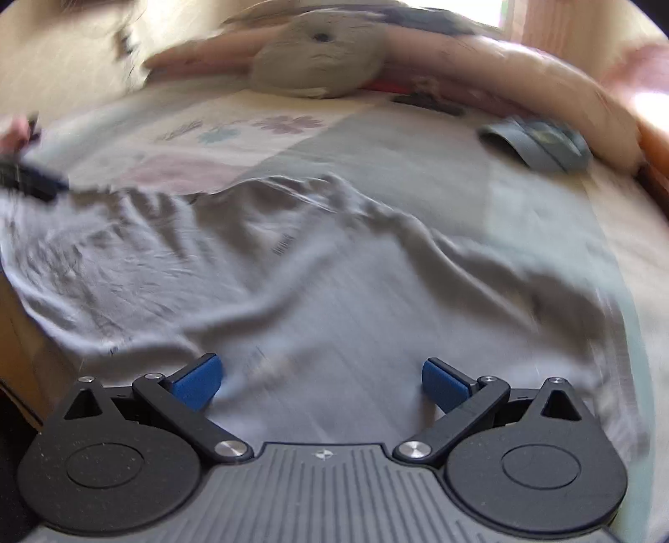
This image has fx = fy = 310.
(1) Between pixel 445,259 and pixel 147,358, which is at greater depth?
[A] pixel 445,259 [B] pixel 147,358
Solution: [A] pixel 445,259
(2) depth from camera for pixel 329,96
[A] 0.56 meters [B] 0.97 meters
Solution: [A] 0.56 meters
(3) Which is the more distant of pixel 110,291 and pixel 529,228?
[A] pixel 529,228 [B] pixel 110,291
Solution: [A] pixel 529,228
